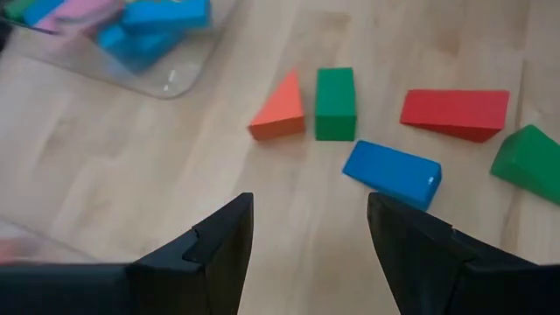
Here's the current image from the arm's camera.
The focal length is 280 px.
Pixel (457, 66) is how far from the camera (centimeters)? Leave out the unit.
22.7
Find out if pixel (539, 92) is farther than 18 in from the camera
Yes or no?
No.
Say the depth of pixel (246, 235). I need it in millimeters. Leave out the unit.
95
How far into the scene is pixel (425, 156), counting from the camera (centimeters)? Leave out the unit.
20.9
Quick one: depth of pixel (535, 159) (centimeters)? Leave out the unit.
17.8
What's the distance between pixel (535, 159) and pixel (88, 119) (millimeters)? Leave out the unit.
352
